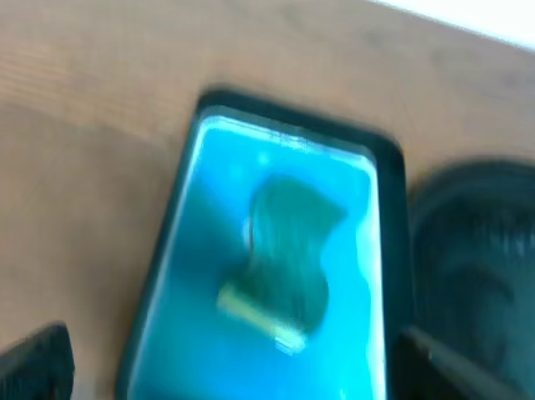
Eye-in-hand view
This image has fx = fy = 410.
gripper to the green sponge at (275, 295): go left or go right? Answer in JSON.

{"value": "right"}

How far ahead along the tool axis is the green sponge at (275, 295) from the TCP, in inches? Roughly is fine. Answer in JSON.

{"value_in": 6}

